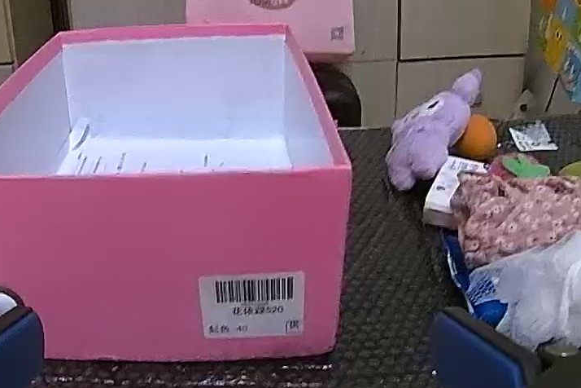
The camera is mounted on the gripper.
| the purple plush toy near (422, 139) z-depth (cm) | 46 |
